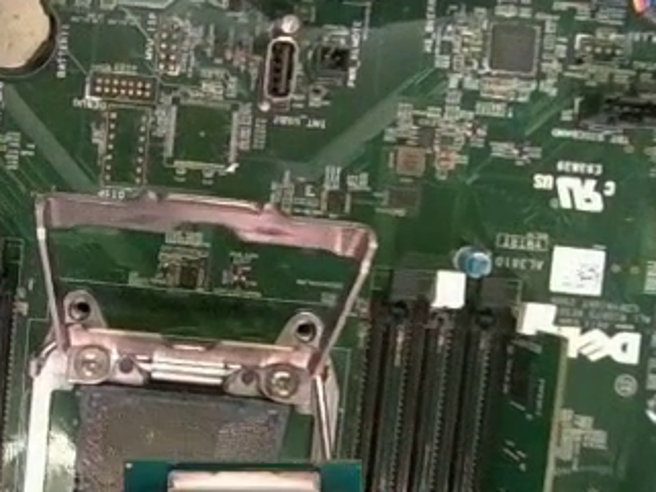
Find the depth of the open socket @ <156, 423>. The distance between the lens and the open socket @ <156, 423> is 19.5 centimetres.
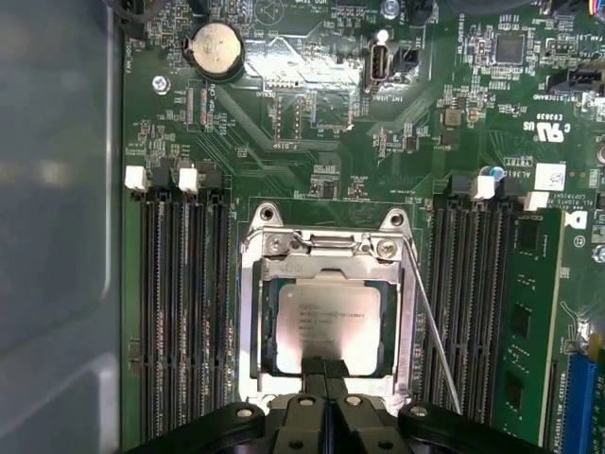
Find the depth of the point at <271, 357>. The distance between the lens and the point at <271, 357> is 16.2 centimetres.
